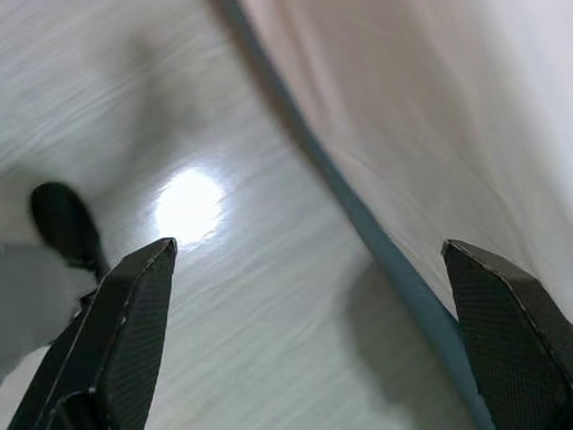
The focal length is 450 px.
**What depth would a depth sensor at the camera report for the cream sheet seen at x=442, y=79 in cm? Tell me briefly.**
The depth is 25.4 cm.

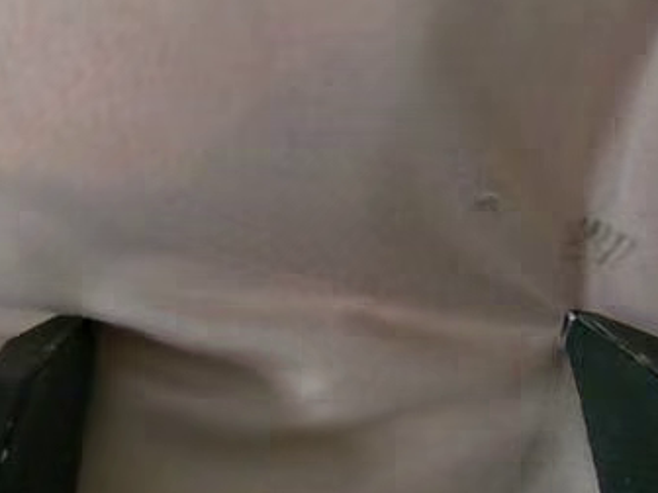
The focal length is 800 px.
**What depth would a depth sensor at the camera report for the pillow fabric seen at x=290, y=67 in cm? Tell me briefly.**
The depth is 7.3 cm.

